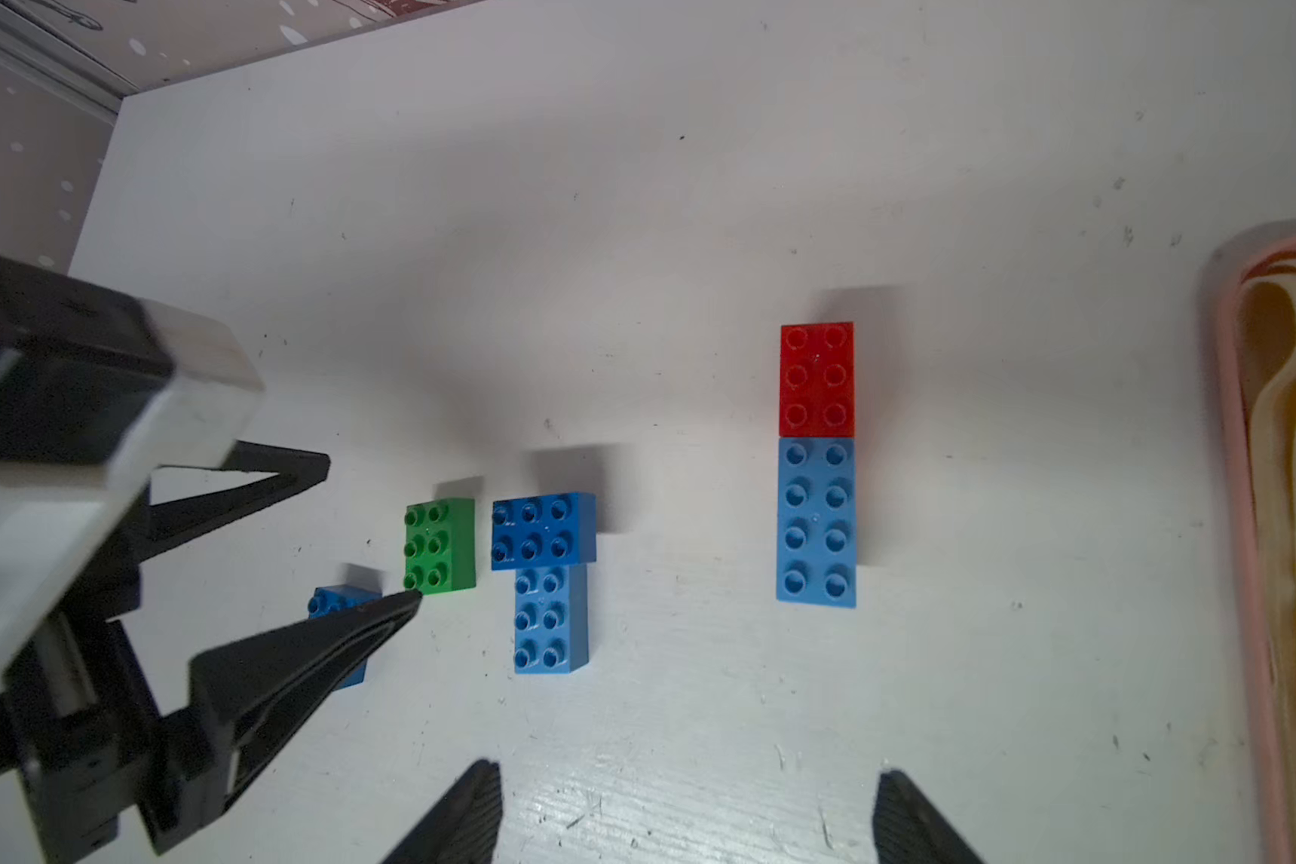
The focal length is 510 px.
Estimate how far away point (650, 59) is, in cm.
33.5
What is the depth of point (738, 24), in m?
0.320
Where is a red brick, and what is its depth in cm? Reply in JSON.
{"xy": [815, 378], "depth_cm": 22.1}
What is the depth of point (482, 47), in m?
0.385
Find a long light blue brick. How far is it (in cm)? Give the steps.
Pixel: (815, 523)
Opposite edges: (778, 521), (856, 523)
Size in the image = sqrt((856 - 778)**2 + (523 - 521)**2) = 78 px
Physical size ~ 3.1 cm
Distance = focal length * physical size / size in the image = 510 * 3.1 / 78 = 20.3 cm
